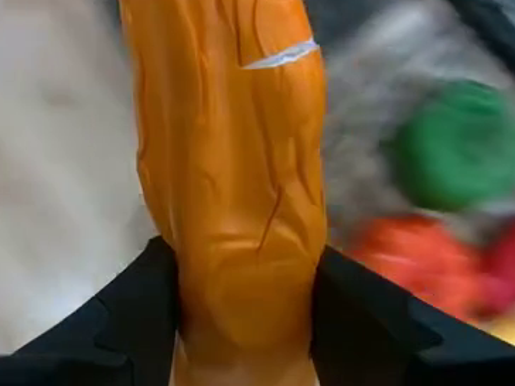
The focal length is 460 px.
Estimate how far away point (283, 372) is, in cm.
9.8
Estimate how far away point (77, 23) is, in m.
0.33
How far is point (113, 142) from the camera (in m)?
0.32
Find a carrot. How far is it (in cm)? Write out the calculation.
Pixel: (228, 188)
Endpoints: (142, 189), (323, 167)
Size in pixels = sqrt((323 - 142)^2 + (189 - 167)^2) = 182 px
Physical size: about 3.8 cm
Distance from the camera = focal length * physical size / size in pixels = 460 * 3.8 / 182 = 9.6 cm
